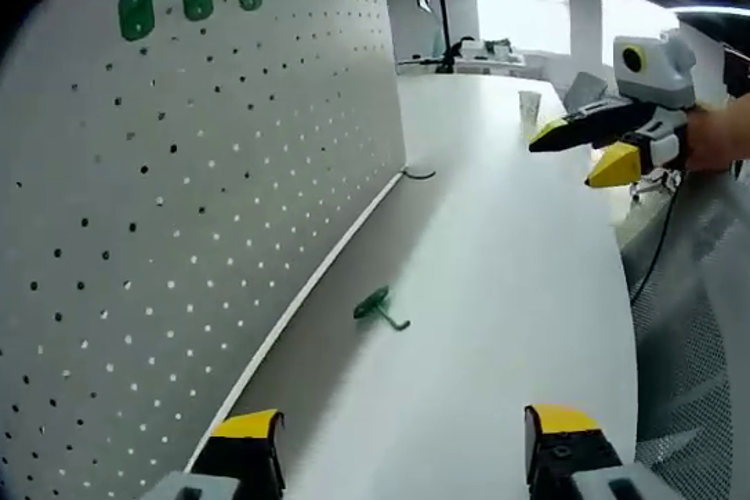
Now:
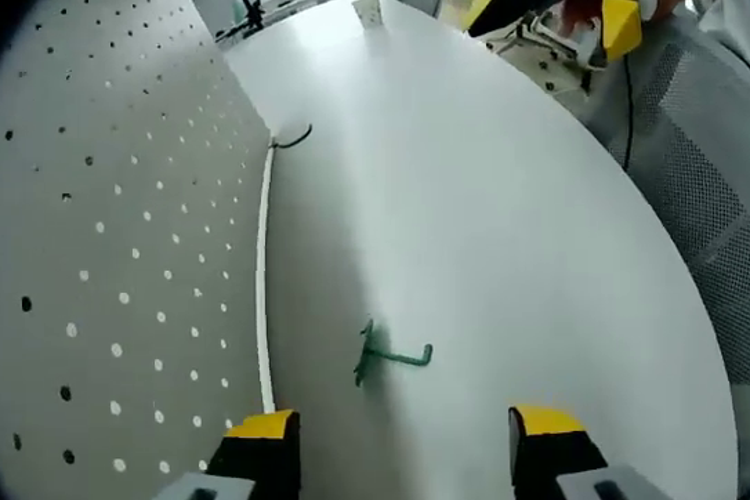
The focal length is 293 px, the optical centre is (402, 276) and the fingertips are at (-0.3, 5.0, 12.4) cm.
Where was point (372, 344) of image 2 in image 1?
[380, 303]
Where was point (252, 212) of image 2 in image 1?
[355, 211]
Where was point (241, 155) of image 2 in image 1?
[375, 164]
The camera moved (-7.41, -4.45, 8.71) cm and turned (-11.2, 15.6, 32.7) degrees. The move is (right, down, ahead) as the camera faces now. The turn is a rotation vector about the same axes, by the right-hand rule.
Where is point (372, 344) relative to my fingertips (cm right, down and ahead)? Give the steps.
Same point in image 1: (380, 303)
Lens distortion: small
With the camera's turn undone = (380, 303) rotated by (11.2, -15.6, -32.7) degrees = (304, 279)
Disparity in x = 304 - 372 = -68 px
Pixels from centre = 304 - 402 = -98 px
Depth = (focal length * move right - pixels from centre * move ahead) / disparity = (293 * (-7.41) - (-98) * 8.71) / (-68) = (-2171.13 - (-853.58)) / (-68) = -1317.55 / (-68) = 19.4 cm
Right of the camera = (x - centre x) * depth / focal length = (372 - 402) * 19.4 / 293 = -2.0 cm
Down from the camera = (y - centre y) * depth / focal length = (344 - 276) * 19.4 / 293 = 4.5 cm
Offset = (right, down, depth) - fingertips = (-2.0, 4.5, 19.4) - (-0.3, 5.0, 12.4) = (-1.7, -0.5, 7.0) cm
Between the fingers? no
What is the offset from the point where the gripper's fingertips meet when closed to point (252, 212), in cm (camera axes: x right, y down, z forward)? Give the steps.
Same point in image 1: (355, 211)
Lens distortion: too large to triangulate
Depth by eye ≈ 24.7 cm
Right of the camera ≈ -14.2 cm
Down from the camera ≈ -6.1 cm
Offset = (right, down, depth) - fingertips = (-14.2, -6.1, 24.7) - (-0.3, 5.0, 12.4) = (-13.9, -11.1, 12.3) cm
Between the fingers? no
